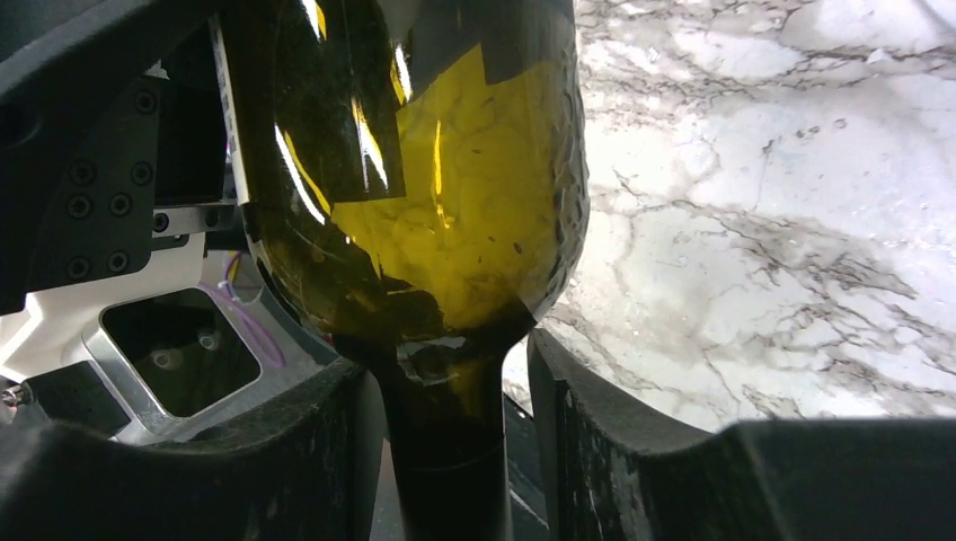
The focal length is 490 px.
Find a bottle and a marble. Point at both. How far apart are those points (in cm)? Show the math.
Bottle: pixel (403, 100), depth ≈ 7.6 cm
Marble: pixel (758, 301), depth ≈ 29.8 cm
Offset across the image ≈ 18.7 cm
Depth offset = 29.8 - 7.6 = 22.2 cm
Straight-line distance = √(offset across the image² + depth offset²) = √(18.7² + 22.2²) = 29.0 cm
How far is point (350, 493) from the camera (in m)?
0.094
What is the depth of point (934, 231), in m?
0.251
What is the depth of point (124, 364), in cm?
14.1
